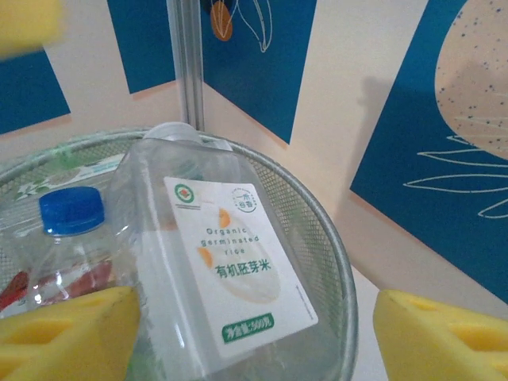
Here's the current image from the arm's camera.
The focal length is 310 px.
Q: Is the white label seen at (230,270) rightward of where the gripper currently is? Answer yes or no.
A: no
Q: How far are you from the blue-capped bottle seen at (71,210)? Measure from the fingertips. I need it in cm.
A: 11.8 centimetres
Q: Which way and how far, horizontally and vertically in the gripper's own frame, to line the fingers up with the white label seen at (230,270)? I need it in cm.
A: left: 1.2 centimetres, down: 2.5 centimetres
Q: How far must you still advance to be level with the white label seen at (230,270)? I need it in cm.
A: 4.2 centimetres
